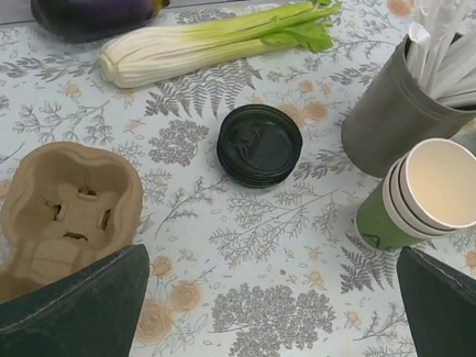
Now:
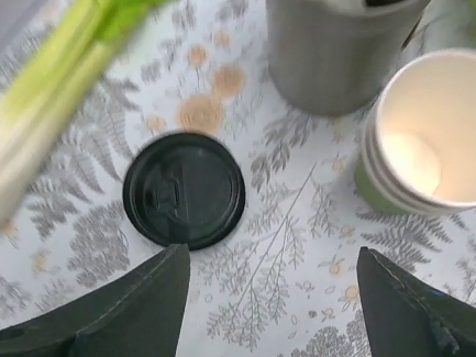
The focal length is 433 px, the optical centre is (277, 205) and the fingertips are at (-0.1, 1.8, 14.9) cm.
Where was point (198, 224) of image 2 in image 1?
[254, 166]
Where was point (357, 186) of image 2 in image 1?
[357, 217]
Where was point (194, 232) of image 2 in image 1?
[250, 168]
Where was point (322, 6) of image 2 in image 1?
[415, 84]
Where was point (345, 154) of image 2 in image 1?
[359, 195]
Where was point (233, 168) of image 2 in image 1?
[295, 152]
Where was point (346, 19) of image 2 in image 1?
[424, 98]
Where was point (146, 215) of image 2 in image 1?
[226, 141]
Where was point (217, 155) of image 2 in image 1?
[290, 139]
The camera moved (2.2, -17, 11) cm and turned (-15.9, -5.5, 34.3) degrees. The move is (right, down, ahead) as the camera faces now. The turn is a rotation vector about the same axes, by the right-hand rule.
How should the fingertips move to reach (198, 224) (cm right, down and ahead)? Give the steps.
In image 1: (254, 166)
Lens distortion: small
With the camera's turn undone = (254, 166) rotated by (15.9, 5.5, -34.3) degrees = (238, 55)
Parallax in y = 55 − 224 = -169 px
Pixels from centre = 55 − 205 = -150 px
Depth = (focal length × move down − pixels from centre × move ahead) ÷ parallax = (433 × (-17) − (-150) × 11) ÷ (-169) = (-7361 − (-1650)) ÷ (-169) = -5711 ÷ (-169) = 33.8 cm
Right of the camera = (x − centre x) × depth ÷ focal length = (198 − 277) × 33.8 ÷ 433 = -6.2 cm
Down from the camera = (y − centre y) × depth ÷ focal length = (224 − 205) × 33.8 ÷ 433 = 1.5 cm
From the fingertips = (right, down, depth) − fingertips = (-6.2, 1.5, 33.8) − (-0.1, 1.8, 14.9) = (-6.1, -0.3, 18.9) cm
Would closing now pinch that exact spot? no
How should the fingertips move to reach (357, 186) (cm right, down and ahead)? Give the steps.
In image 1: (357, 217)
Lens distortion: small
With the camera's turn undone = (357, 217) rotated by (15.9, 5.5, -34.3) degrees = (359, 36)
Parallax in y = 36 − 186 = -150 px
Pixels from centre = 36 − 205 = -169 px
Depth = (focal length × move down − pixels from centre × move ahead) ÷ parallax = (433 × (-17) − (-169) × 11) ÷ (-150) = (-7361 − (-1859)) ÷ (-150) = -5502 ÷ (-150) = 36.7 cm
Right of the camera = (x − centre x) × depth ÷ focal length = (357 − 277) × 36.7 ÷ 433 = 6.8 cm
Down from the camera = (y − centre y) × depth ÷ focal length = (186 − 205) × 36.7 ÷ 433 = -1.6 cm
From the fingertips = (right, down, depth) − fingertips = (6.8, -1.6, 36.7) − (-0.1, 1.8, 14.9) = (6.9, -3.4, 21.8) cm
Would closing now pinch that exact spot? no
